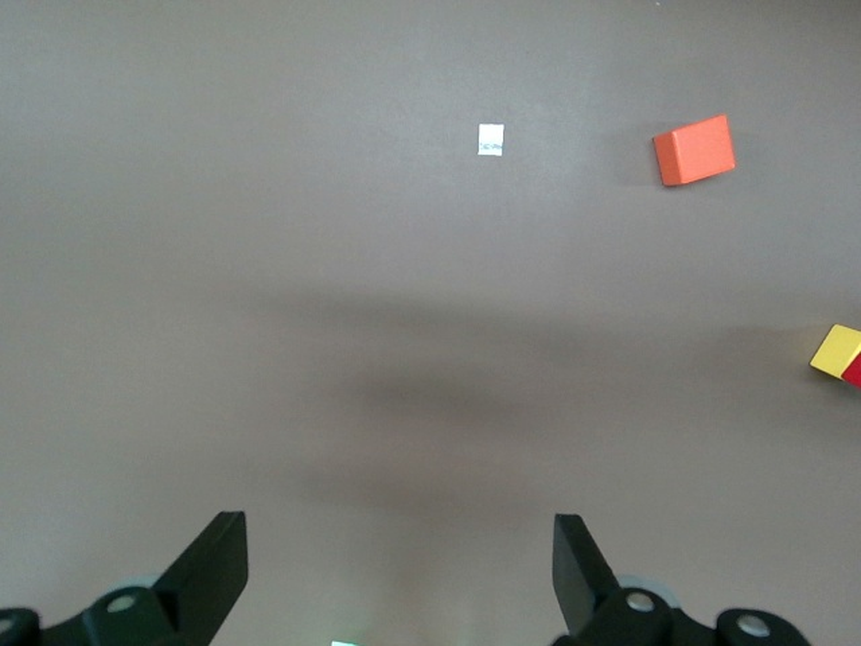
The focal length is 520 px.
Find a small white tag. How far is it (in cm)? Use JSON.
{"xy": [491, 133], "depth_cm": 52.4}
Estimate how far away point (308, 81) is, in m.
0.521
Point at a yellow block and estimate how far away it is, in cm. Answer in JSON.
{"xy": [838, 350], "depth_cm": 53.0}
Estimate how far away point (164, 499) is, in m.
0.638
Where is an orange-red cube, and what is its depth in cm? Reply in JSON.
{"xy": [694, 151], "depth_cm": 47.3}
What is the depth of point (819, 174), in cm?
51.6
